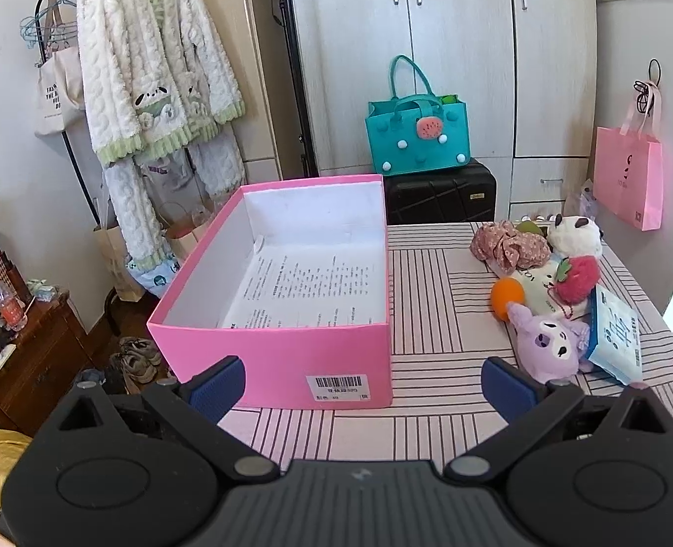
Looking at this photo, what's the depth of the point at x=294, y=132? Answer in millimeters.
1438mm
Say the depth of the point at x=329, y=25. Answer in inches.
37.7in
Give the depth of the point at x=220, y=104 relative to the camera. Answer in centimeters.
106.7cm
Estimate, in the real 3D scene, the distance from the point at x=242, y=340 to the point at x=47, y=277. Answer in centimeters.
133.0cm
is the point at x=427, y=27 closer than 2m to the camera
Yes
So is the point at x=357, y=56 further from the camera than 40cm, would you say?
Yes
